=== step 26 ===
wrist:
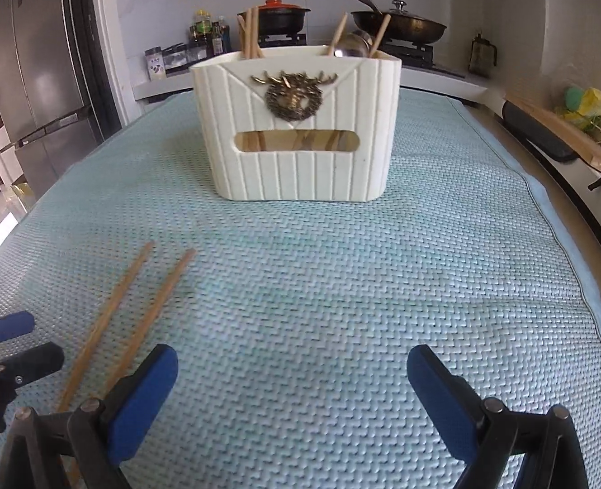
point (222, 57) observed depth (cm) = 22.7
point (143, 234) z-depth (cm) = 22.4
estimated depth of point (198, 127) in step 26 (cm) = 41.3
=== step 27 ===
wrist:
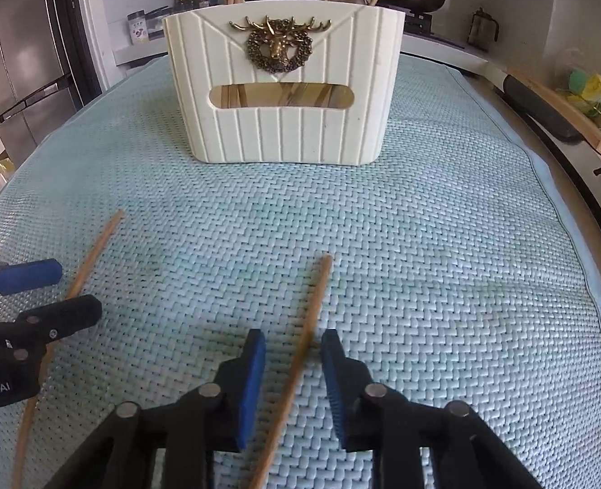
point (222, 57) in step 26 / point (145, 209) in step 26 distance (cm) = 17.6
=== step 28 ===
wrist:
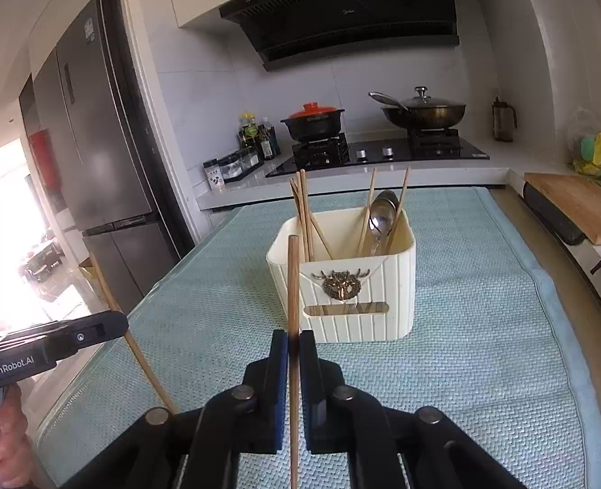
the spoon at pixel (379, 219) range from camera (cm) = 35.1
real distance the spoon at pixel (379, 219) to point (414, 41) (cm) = 104.0
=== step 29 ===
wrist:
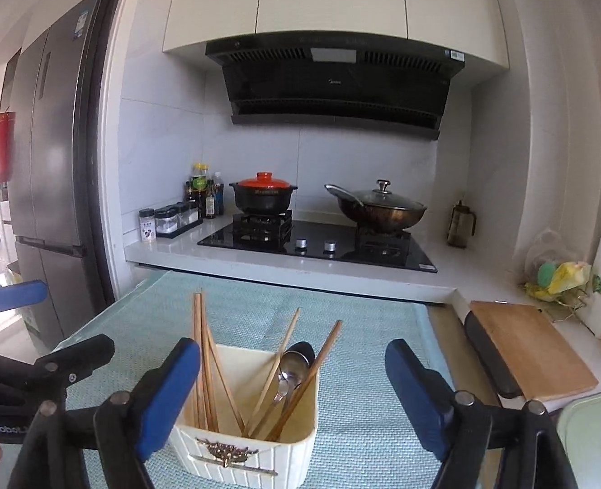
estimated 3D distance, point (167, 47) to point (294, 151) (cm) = 72.9
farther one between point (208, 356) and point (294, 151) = point (294, 151)
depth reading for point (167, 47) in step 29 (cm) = 77.5
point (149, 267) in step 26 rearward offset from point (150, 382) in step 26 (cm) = 11.6
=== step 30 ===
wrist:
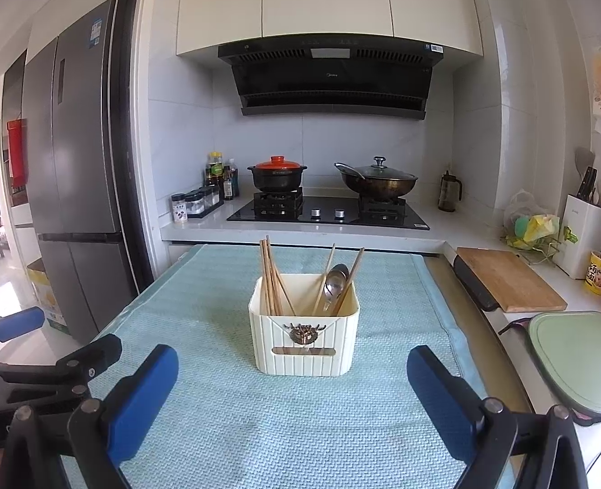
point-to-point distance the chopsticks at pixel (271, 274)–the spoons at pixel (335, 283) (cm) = 11.3
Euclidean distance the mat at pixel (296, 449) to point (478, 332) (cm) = 44.9
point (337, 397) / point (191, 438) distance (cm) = 22.8
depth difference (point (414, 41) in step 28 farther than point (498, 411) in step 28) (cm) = 67.5
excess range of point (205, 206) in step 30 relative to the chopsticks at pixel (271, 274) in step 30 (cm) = 64.9
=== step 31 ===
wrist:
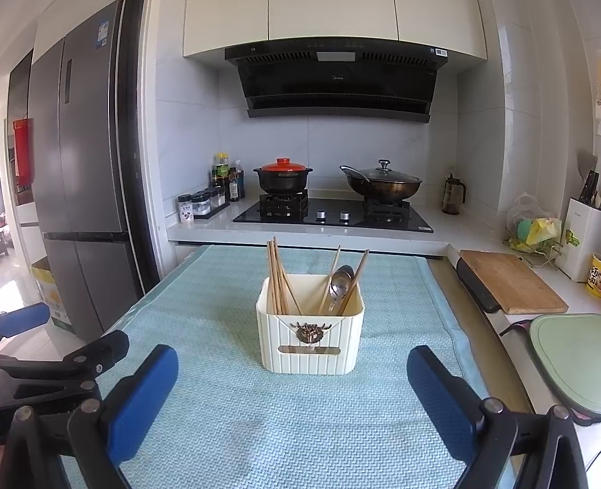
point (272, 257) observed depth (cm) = 49.8
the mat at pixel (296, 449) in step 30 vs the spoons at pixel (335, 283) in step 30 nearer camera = mat
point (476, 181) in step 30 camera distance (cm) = 98.9
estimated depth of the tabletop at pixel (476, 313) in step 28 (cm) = 31.4
